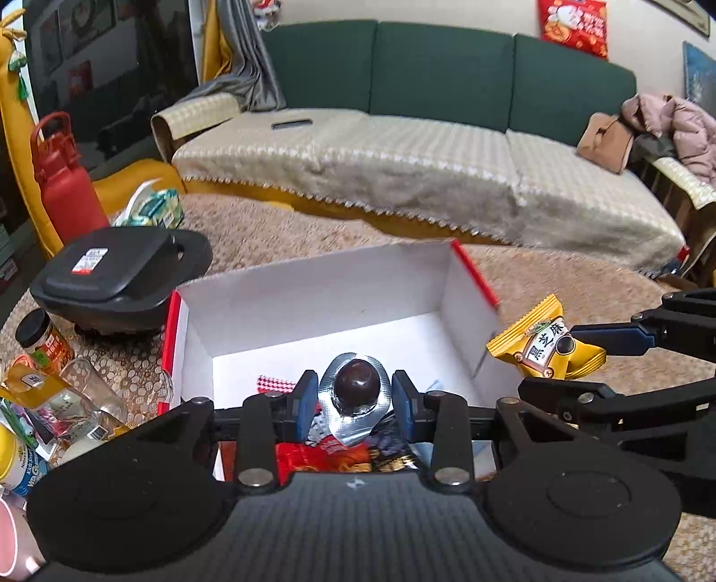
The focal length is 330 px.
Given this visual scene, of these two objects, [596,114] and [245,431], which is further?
[596,114]

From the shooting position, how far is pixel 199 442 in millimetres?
74

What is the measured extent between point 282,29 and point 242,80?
0.343 metres

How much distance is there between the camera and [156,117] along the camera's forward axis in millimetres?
1064

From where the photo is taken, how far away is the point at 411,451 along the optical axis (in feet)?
0.813

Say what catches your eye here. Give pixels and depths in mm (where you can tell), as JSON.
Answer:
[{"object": "green tissue pack", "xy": [154, 207], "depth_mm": 485}, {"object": "glass", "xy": [96, 387]}, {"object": "red snack bag", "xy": [322, 456], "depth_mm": 218}, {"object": "jar", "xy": [43, 340]}, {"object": "red bottle", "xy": [67, 183]}, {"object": "cream cover", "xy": [402, 170], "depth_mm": 919}]

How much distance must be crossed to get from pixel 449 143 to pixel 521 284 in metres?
0.761

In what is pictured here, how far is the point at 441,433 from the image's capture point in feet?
0.262

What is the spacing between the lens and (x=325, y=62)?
1281 millimetres

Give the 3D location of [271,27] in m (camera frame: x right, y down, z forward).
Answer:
(-0.425, -1.386, 1.264)

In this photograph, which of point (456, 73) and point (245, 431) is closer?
point (245, 431)

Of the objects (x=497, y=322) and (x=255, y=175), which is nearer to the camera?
(x=497, y=322)

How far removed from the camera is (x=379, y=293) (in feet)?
1.151

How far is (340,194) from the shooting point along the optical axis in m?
1.036

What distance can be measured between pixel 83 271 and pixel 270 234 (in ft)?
0.996

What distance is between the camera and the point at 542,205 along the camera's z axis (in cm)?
83.6

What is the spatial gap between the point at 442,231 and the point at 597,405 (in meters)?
0.959

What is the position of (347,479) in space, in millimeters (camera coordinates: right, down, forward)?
(-1, 36, 61)
